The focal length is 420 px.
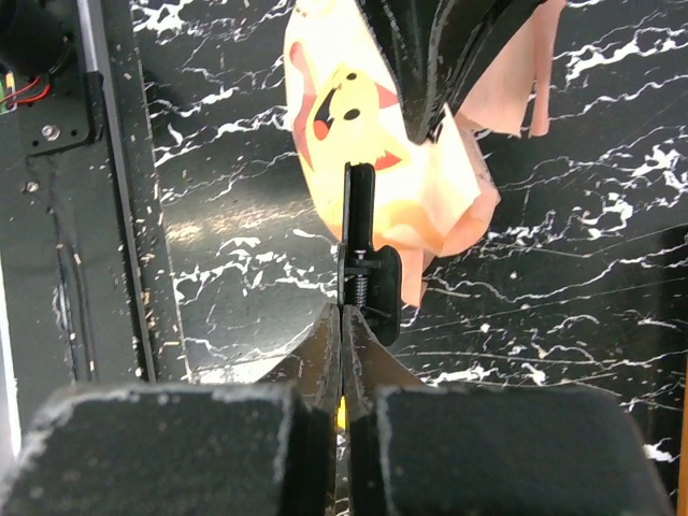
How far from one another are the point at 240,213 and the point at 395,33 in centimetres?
23.8

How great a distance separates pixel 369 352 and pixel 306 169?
21.6cm

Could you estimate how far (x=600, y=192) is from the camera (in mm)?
344

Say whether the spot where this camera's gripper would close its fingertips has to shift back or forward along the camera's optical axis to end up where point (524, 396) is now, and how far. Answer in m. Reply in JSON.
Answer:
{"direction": "back", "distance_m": 0.115}

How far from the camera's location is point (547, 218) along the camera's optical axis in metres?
0.346

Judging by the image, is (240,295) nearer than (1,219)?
Yes

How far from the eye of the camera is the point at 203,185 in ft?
1.256

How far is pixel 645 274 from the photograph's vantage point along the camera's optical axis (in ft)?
1.095

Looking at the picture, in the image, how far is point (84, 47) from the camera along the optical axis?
0.408 m

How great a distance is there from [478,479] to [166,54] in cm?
46.6

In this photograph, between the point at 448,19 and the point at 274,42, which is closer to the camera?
the point at 448,19

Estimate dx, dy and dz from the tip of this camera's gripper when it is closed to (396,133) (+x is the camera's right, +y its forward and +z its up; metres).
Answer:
(0.028, 0.077, 0.089)

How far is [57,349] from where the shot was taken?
379 millimetres

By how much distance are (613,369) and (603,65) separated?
253 mm

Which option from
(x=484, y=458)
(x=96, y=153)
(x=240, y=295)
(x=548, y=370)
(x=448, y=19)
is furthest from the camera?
(x=96, y=153)

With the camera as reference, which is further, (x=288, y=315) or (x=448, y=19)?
(x=288, y=315)

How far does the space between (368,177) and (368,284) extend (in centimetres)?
4.2

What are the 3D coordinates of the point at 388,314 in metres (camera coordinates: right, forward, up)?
(0.015, 0.152, -0.019)

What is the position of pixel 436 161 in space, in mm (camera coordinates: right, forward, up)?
(42, 200, 48)

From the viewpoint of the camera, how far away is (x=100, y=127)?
1.302 ft

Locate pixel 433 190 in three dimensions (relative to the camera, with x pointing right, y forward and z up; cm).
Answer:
(4.1, 20.4, 3.5)

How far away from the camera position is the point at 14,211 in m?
0.396

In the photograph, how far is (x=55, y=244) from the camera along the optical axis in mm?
389

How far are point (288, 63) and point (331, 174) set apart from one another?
8.5cm

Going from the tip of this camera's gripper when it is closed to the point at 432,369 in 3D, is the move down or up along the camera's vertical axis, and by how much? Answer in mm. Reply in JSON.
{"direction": "down", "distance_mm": 68}

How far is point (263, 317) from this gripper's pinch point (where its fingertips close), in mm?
229

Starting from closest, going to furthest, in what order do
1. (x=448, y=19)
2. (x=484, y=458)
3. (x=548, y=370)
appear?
(x=484, y=458)
(x=448, y=19)
(x=548, y=370)
